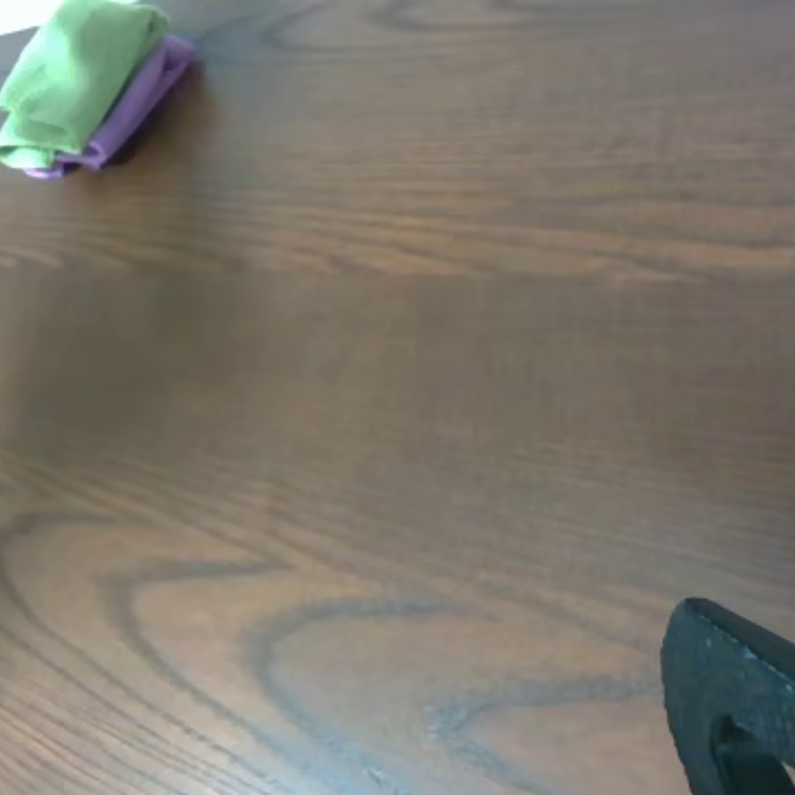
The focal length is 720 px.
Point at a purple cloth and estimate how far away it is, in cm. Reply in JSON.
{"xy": [166, 65], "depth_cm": 63.2}
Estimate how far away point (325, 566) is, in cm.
35.0
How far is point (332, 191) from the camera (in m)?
0.48
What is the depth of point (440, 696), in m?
0.30
